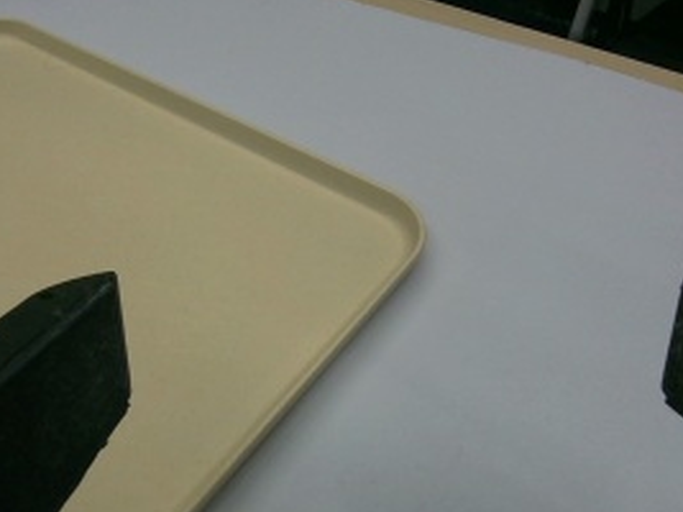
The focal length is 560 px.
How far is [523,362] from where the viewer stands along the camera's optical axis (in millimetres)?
229

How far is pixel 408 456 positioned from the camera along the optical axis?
198mm

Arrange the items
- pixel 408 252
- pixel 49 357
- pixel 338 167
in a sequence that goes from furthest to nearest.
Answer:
pixel 338 167
pixel 408 252
pixel 49 357

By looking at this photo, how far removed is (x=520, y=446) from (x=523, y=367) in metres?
0.035

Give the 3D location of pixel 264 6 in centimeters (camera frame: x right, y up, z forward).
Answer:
(-6.5, 21.3, 47.6)

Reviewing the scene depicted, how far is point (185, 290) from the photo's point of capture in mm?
245

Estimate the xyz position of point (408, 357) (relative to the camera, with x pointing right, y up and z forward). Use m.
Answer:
(0.027, -0.042, 0.228)

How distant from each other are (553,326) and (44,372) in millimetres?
217

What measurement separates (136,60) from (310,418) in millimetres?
306

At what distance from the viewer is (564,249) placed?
27.7cm

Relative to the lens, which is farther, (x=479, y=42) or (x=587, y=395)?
(x=479, y=42)

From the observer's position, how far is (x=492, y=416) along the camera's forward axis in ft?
0.691

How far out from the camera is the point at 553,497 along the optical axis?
19.0 cm

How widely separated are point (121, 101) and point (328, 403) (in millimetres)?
247

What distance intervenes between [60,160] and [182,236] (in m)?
0.098

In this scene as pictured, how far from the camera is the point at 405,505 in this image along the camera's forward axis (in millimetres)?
186

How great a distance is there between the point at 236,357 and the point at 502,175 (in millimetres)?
186

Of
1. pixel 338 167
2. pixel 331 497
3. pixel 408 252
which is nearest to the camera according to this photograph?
pixel 331 497

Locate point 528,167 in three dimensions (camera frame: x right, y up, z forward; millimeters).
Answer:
(109, 52, 325)

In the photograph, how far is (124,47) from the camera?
0.410m

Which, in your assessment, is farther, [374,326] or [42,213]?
[42,213]

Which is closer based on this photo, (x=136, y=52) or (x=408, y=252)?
(x=408, y=252)

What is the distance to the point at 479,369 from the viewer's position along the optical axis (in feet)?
0.738
